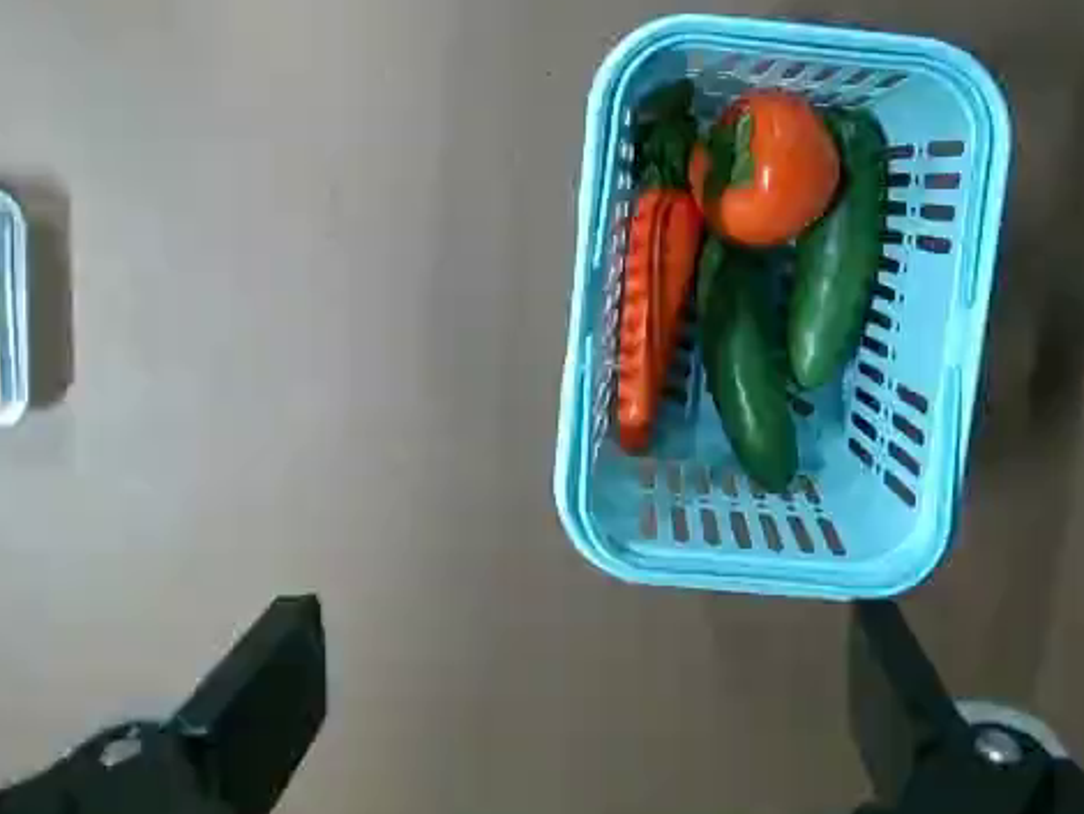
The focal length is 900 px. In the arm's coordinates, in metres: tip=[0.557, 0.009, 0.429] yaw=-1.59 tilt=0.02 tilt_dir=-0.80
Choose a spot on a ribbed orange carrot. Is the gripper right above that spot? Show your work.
Ribbed orange carrot: pixel (644, 317)
Going straight down, the gripper lands at: (620, 320)
Offset right in the picture ≈ 0.015 m
Offset up in the picture ≈ 0.002 m
Picture right, in the arm's axes = (cos(yaw), sin(yaw)) = (cos(-1.59), sin(-1.59)) = (-0.019, -1.000)
Picture up, in the arm's axes = (-sin(yaw), cos(yaw)) = (1.000, -0.019)
Move = offset right × picture right + offset up × picture up = 0.015 × (-0.019, -1.000) + 0.002 × (1.000, -0.019) = (0.002, -0.015) m
Target = tip + move = (0.557, 0.009) + (0.002, -0.015) = (0.559, -0.006) m
Length of the move = √(0.002² + (-0.015)²) = 0.015 m
Lined up (within 0.02 m)? 0.015 < 0.02, so yes
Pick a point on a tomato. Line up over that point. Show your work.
Tomato: pixel (766, 169)
Going straight down, the gripper lands at: (620, 320)
Offset right in the picture ≈ 0.080 m
Offset up in the picture ≈ 0.088 m
Picture right, in the arm's axes = (cos(yaw), sin(yaw)) = (cos(-1.59), sin(-1.59)) = (-0.019, -1.000)
Picture up, in the arm's axes = (-sin(yaw), cos(yaw)) = (1.000, -0.019)
Move = offset right × picture right + offset up × picture up = 0.080 × (-0.019, -1.000) + 0.088 × (1.000, -0.019) = (0.086, -0.082) m
Target = tip + move = (0.557, 0.009) + (0.086, -0.082) = (0.643, -0.073) m
Length of the move = √(0.086² + (-0.082)²) = 0.119 m
Lined up to begin with (within 0.02 m)? 0.119 ≥ 0.02, so no
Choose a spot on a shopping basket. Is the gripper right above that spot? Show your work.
Shopping basket: pixel (949, 407)
Going straight down, the gripper lands at: (620, 320)
Offset right in the picture ≈ 0.164 m
Offset up in the picture ≈ -0.032 m
Picture right, in the arm's axes = (cos(yaw), sin(yaw)) = (cos(-1.59), sin(-1.59)) = (-0.019, -1.000)
Picture up, in the arm's axes = (-sin(yaw), cos(yaw)) = (1.000, -0.019)
Move = offset right × picture right + offset up × picture up = 0.164 × (-0.019, -1.000) + (-0.032) × (1.000, -0.019) = (-0.035, -0.163) m
Target = tip + move = (0.557, 0.009) + (-0.035, -0.163) = (0.522, -0.154) m
Length of the move = √((-0.035)² + (-0.163)²) = 0.167 m
Lined up (within 0.02 m)? 0.167 ≥ 0.02, so no
